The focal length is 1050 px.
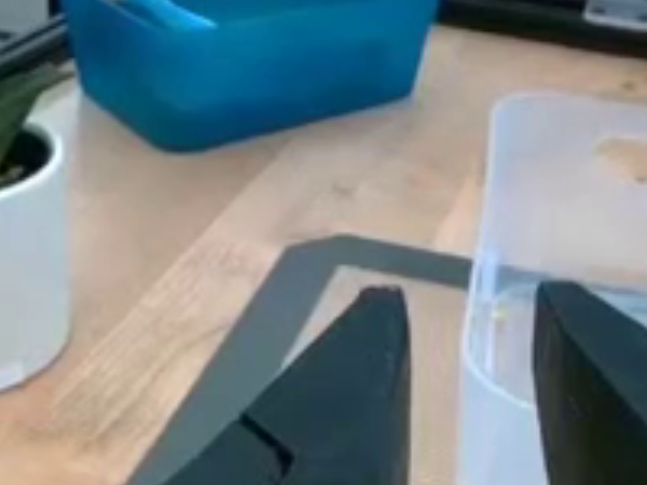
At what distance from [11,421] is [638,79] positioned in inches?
18.12

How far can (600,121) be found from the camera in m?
0.393

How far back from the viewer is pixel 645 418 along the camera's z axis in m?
0.076

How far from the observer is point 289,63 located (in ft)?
1.760

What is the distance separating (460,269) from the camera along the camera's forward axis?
0.448 metres

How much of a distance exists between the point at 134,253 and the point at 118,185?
0.065 m

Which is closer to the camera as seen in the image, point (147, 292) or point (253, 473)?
point (253, 473)

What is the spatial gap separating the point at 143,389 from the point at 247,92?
20.2 cm

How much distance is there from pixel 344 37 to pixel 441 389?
0.239m

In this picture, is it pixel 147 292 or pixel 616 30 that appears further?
pixel 616 30

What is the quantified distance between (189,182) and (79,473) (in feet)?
0.644

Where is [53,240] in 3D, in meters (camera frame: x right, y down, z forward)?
(-0.091, -0.001, 0.362)

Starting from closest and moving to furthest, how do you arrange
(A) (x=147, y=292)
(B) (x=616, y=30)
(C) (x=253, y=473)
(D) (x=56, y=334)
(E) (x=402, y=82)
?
(C) (x=253, y=473) < (D) (x=56, y=334) < (A) (x=147, y=292) < (E) (x=402, y=82) < (B) (x=616, y=30)

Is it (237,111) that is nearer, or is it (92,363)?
(92,363)

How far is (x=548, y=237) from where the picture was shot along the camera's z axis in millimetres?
427

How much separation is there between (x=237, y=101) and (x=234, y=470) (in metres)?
0.467

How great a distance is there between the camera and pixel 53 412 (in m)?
0.360

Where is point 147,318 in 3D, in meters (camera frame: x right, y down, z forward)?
(-0.067, 0.028, 0.409)

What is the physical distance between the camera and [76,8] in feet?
1.798

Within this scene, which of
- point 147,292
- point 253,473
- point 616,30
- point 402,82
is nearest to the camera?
point 253,473

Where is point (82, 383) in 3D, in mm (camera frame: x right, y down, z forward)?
(-83, 48, 374)

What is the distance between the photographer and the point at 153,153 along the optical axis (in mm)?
531

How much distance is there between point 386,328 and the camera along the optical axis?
0.312 ft
